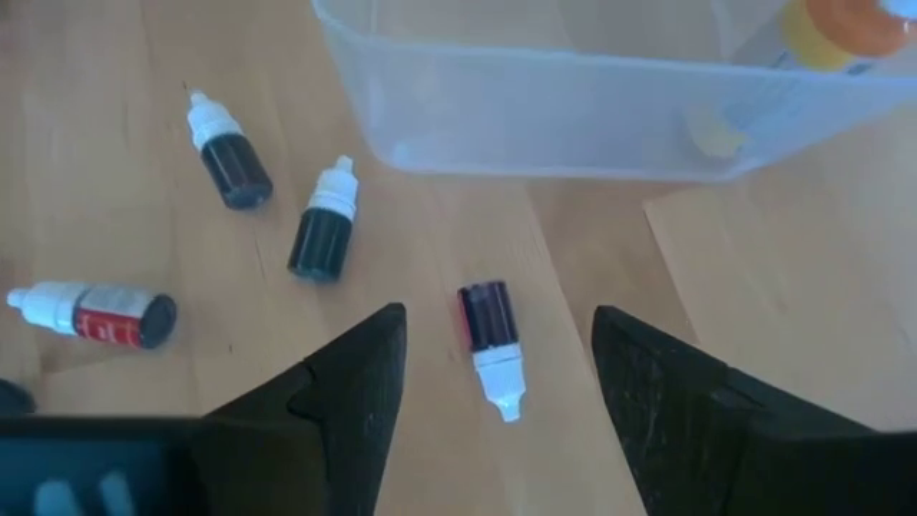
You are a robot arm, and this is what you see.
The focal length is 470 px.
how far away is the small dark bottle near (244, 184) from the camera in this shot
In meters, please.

Somewhere near 0.169 m.

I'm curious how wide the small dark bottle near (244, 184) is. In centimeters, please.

Approximately 1.7 cm.

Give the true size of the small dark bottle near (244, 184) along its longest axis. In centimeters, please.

About 5.3 cm.

